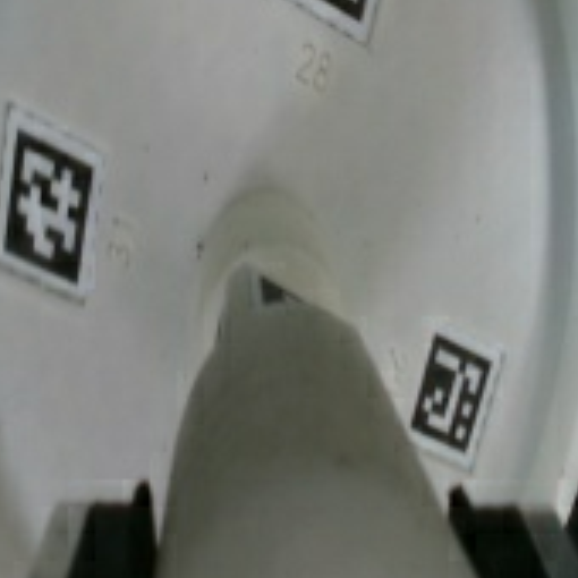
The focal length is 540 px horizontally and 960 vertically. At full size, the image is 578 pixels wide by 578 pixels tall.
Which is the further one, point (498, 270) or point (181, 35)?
point (498, 270)

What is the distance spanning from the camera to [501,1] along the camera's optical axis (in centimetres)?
14.8

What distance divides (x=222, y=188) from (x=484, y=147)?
7.5 cm

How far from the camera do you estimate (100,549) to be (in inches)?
3.03

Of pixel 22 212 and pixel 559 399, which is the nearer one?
pixel 22 212

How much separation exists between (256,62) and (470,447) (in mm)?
96

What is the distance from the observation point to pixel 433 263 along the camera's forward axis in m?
0.16

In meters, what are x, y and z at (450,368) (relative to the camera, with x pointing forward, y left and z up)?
(0.168, -0.049, -0.014)

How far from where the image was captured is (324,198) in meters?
0.15

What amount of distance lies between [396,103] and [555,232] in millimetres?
52

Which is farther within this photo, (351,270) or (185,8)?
(351,270)

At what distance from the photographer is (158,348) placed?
157mm

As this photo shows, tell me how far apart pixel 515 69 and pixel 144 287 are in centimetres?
11.0

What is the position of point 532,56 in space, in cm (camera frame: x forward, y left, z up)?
(15.2, -6.7, 3.6)

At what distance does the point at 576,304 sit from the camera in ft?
0.52

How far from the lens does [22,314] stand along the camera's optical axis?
0.15m

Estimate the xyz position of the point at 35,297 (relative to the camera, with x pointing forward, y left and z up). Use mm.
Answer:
(149, 71, -1)

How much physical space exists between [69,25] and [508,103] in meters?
0.12

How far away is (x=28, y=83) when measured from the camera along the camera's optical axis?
0.14 m

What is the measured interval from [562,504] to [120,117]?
14.2 centimetres

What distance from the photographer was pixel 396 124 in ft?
0.50
